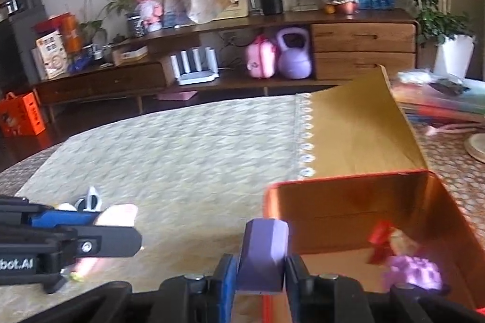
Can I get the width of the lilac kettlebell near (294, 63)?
Roughly 0.15 metres
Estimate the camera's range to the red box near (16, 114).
Roughly 2.13 metres
